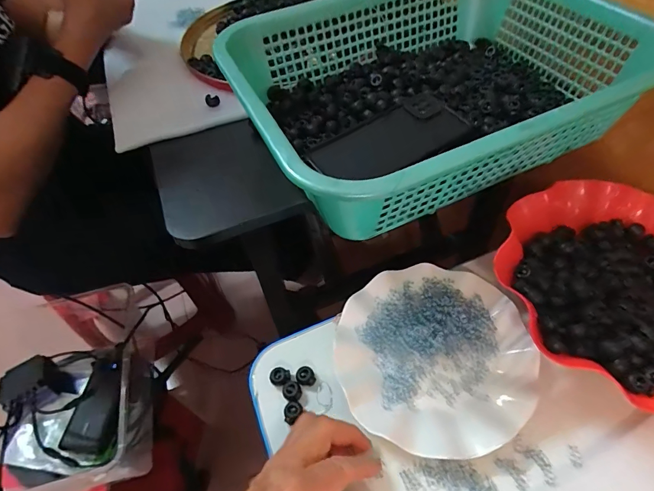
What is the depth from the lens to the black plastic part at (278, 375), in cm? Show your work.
Edge pixels: (269, 376), (290, 376)
Physical size parallel to the image plane ≈ 2.1 cm
Size in the image = 290 - 269 = 21 px
Focal length ≈ 390 px
Depth = focal length × physical size / size in the image = 390 × 2.1 / 21 = 39.0 cm
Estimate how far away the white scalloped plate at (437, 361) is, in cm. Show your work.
Edge pixels: (333, 360), (540, 360)
Physical size parallel to the image plane ≈ 19.9 cm
Size in the image = 540 - 333 = 207 px
Depth = focal length × physical size / size in the image = 390 × 19.9 / 207 = 37.5 cm
